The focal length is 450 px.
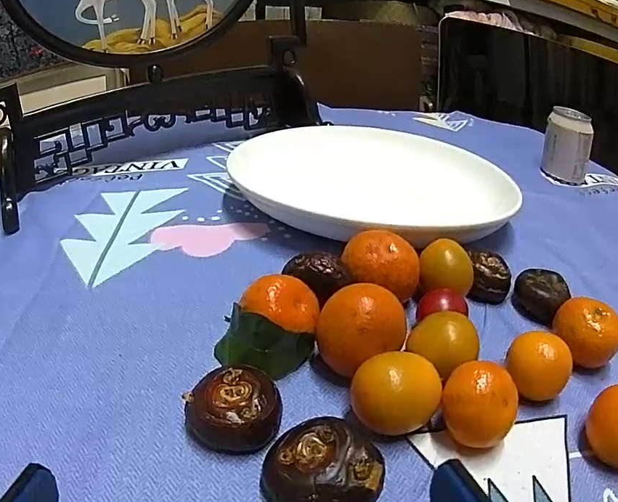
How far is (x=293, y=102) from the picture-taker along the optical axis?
0.56 metres

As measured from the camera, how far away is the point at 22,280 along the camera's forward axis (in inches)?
11.02

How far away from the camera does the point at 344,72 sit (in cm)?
119.0

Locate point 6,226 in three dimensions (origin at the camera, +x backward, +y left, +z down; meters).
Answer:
(-0.345, 0.274, -0.035)

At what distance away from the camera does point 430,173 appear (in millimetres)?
450

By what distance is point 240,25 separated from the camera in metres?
1.12

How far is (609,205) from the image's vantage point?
1.502 feet

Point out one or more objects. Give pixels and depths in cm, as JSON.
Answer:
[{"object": "empty white plate", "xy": [374, 182], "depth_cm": 42.4}, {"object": "dark brown fruit", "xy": [319, 466], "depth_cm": 14.6}, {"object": "drink can", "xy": [566, 145], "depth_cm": 48.8}]

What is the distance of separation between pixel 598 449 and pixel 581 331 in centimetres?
7.2

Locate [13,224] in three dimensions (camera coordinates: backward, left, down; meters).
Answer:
(-0.349, 0.269, -0.036)

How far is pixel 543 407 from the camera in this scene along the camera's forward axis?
19.9cm

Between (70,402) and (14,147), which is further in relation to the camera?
(14,147)

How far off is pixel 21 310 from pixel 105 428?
13.0cm

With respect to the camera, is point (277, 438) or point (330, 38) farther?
point (330, 38)

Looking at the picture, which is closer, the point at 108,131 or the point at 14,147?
the point at 14,147

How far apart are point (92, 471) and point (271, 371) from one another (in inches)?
3.80

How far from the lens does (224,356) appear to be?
216mm

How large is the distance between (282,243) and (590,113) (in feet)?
4.19
